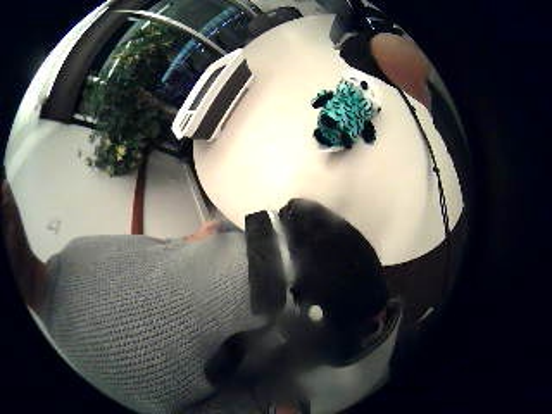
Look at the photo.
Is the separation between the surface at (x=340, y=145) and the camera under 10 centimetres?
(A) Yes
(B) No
B
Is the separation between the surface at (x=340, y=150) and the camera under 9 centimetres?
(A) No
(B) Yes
A
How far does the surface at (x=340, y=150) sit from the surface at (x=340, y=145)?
1.4 centimetres
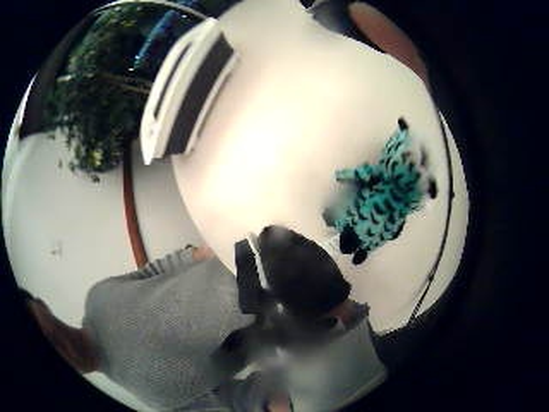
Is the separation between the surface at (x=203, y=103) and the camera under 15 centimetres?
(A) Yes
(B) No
B
